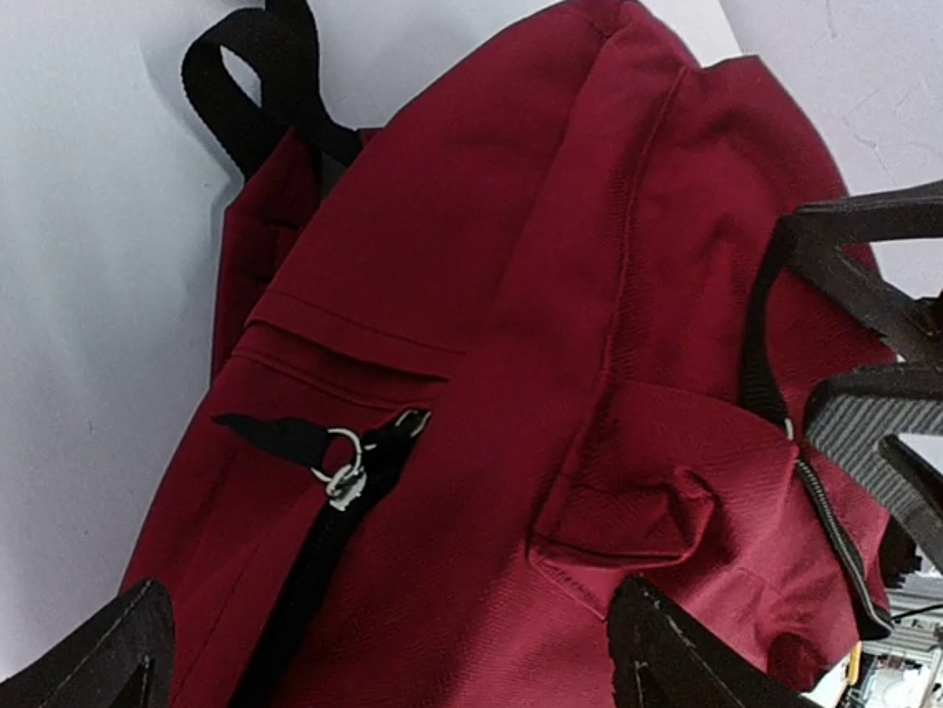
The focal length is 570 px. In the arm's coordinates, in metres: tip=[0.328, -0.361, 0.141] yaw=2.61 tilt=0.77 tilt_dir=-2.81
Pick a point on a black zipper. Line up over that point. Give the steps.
Black zipper: pixel (358, 484)
Where the gripper would land: (338, 572)
Gap right in the picture ≈ 0.007 m
Gap up in the picture ≈ 0.019 m
Picture right, in the arm's axes = (cos(yaw), sin(yaw)) = (cos(2.61), sin(2.61)) = (-0.862, 0.507)
Picture up, in the arm's axes = (-sin(yaw), cos(yaw)) = (-0.507, -0.862)
Move = gap right × picture right + gap up × picture up = 0.007 × (-0.862, 0.507) + 0.019 × (-0.507, -0.862) = (-0.016, -0.013) m
Goal = tip + move = (0.328, -0.361) + (-0.016, -0.013) = (0.312, -0.374) m
Distance to move = √((-0.016)² + (-0.013)²) = 0.021 m
Lined up before the move (within 0.02 m)? 0.021 ≥ 0.02, so no
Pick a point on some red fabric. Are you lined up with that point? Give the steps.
Red fabric: pixel (529, 264)
Where the gripper would land: (338, 572)
Gap right in the picture ≈ 0.050 m
Gap up in the picture ≈ 0.072 m
Picture right, in the arm's axes = (cos(yaw), sin(yaw)) = (cos(2.61), sin(2.61)) = (-0.862, 0.507)
Picture up, in the arm's axes = (-sin(yaw), cos(yaw)) = (-0.507, -0.862)
Move = gap right × picture right + gap up × picture up = 0.050 × (-0.862, 0.507) + 0.072 × (-0.507, -0.862) = (-0.080, -0.037) m
Goal = tip + move = (0.328, -0.361) + (-0.080, -0.037) = (0.248, -0.398) m
Distance to move = √((-0.080)² + (-0.037)²) = 0.088 m
Lined up (within 0.02 m)? 0.088 ≥ 0.02, so no
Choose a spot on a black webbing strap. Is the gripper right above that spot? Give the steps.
Black webbing strap: pixel (274, 37)
Where the gripper would land: (338, 572)
Gap right in the picture ≈ -0.002 m
Gap up in the picture ≈ 0.161 m
Picture right, in the arm's axes = (cos(yaw), sin(yaw)) = (cos(2.61), sin(2.61)) = (-0.862, 0.507)
Picture up, in the arm's axes = (-sin(yaw), cos(yaw)) = (-0.507, -0.862)
Move = gap right × picture right + gap up × picture up = -0.002 × (-0.862, 0.507) + 0.161 × (-0.507, -0.862) = (-0.080, -0.140) m
Goal = tip + move = (0.328, -0.361) + (-0.080, -0.140) = (0.248, -0.501) m
Distance to move = √((-0.080)² + (-0.140)²) = 0.161 m
Lined up (within 0.02 m)? 0.161 ≥ 0.02, so no
